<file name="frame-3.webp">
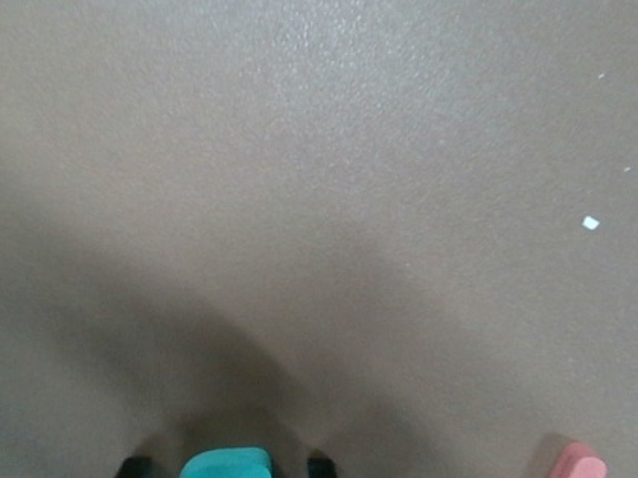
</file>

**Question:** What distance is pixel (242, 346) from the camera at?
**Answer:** Approximately 0.144 m

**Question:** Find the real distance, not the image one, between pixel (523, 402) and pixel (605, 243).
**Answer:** Approximately 0.044 m

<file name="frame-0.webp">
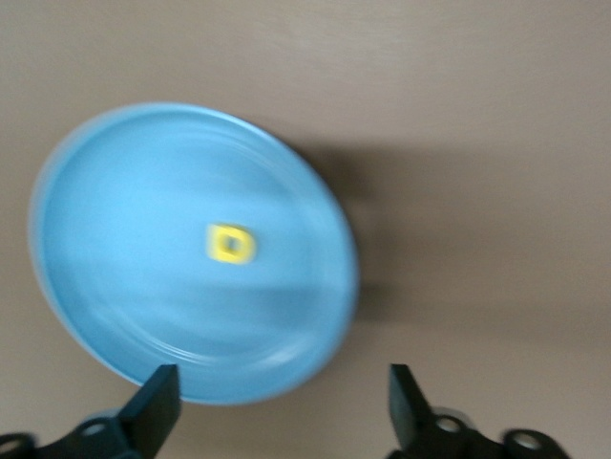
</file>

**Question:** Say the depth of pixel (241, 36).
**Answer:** Approximately 0.201 m

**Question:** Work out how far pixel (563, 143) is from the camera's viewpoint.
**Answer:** Approximately 0.204 m

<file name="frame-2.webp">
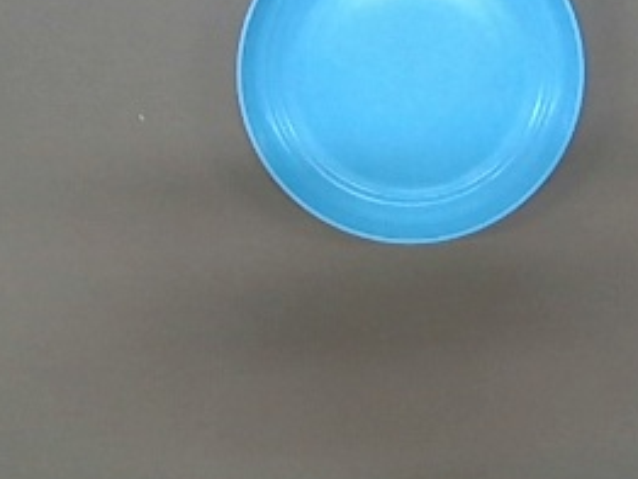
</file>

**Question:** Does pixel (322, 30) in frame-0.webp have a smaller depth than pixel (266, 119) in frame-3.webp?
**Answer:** No

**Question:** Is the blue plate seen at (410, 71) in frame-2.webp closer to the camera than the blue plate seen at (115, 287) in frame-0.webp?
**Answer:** No

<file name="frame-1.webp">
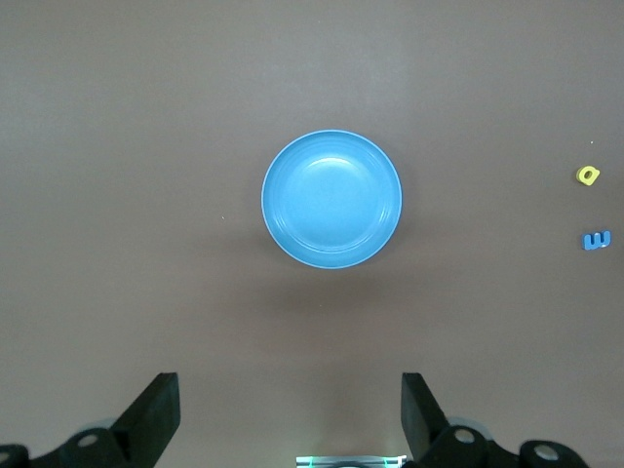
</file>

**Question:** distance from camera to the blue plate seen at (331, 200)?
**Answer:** Approximately 0.550 m

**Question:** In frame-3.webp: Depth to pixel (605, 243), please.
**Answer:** Approximately 0.146 m

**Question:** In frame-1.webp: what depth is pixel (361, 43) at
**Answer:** Approximately 0.503 m

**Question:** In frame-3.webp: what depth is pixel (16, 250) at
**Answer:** Approximately 0.137 m

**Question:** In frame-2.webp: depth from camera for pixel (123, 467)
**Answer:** Approximately 0.646 m

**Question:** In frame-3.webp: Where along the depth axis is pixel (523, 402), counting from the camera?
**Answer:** Approximately 0.151 m

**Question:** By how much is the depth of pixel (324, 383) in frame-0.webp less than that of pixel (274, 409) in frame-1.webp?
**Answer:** 0.362 m

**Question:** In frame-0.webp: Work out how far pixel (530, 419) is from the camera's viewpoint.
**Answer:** Approximately 0.272 m

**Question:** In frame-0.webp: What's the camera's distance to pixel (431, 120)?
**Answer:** Approximately 0.206 m

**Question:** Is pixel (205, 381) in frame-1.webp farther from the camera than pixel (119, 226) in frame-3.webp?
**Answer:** Yes

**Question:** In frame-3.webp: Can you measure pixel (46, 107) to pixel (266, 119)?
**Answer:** Approximately 0.051 m

